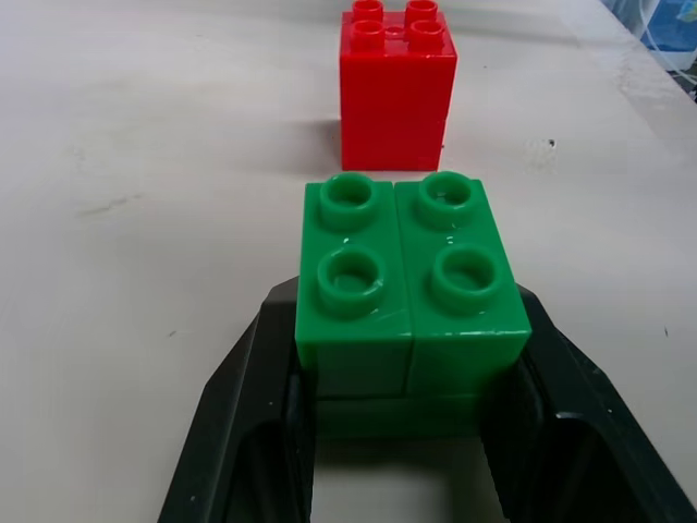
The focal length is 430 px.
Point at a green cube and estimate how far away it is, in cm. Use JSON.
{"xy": [471, 324], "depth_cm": 6.2}
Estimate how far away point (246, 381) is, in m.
0.063
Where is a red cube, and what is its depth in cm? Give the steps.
Pixel: (398, 57)
Edges: (340, 85), (452, 85)
Size in pixels = 452 - 340 = 112 px
Physical size ≈ 3.1 cm
Distance from the camera = focal length · physical size / size in pixels = 430 · 3.1 / 112 = 11.9 cm
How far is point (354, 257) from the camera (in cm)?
6.7
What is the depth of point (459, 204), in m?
0.074
